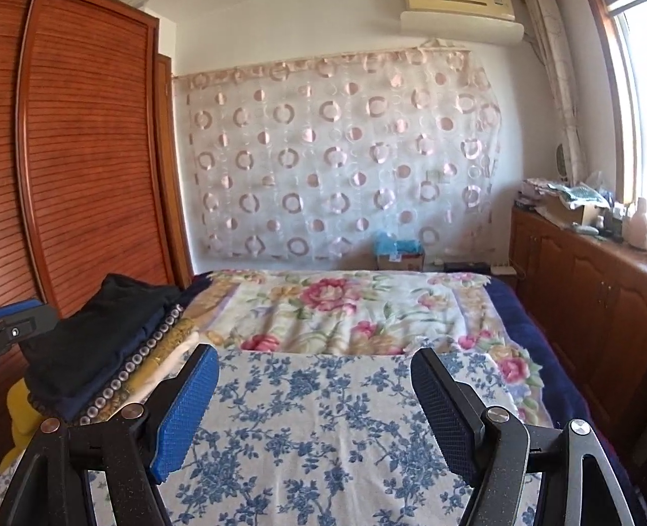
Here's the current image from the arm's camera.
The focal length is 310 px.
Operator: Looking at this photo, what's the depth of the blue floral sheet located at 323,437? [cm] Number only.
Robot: 34.2
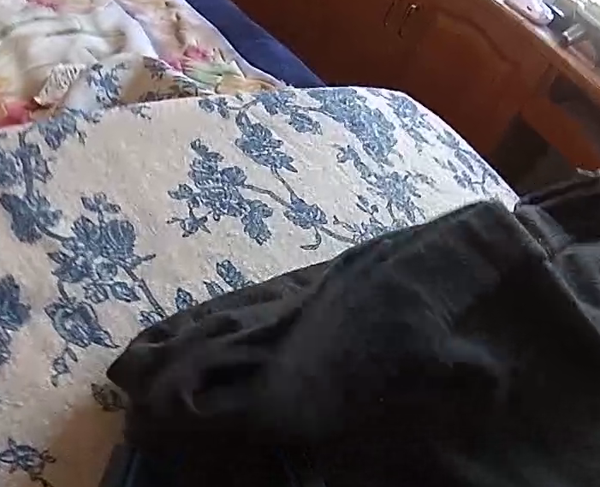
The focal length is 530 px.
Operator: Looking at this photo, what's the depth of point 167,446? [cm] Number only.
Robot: 10.8
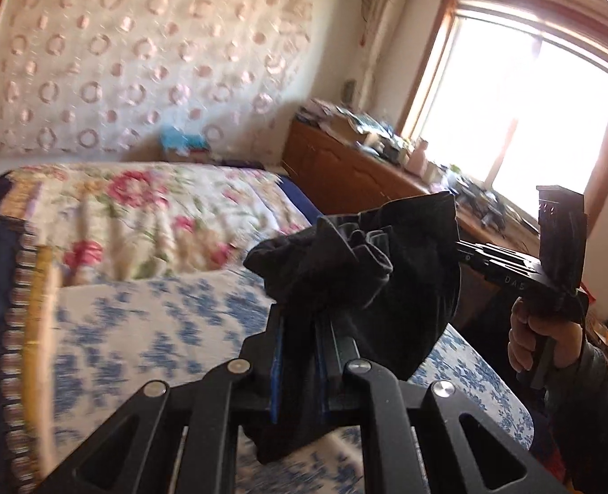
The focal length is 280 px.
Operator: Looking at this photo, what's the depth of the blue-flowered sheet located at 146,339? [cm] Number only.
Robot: 23.9
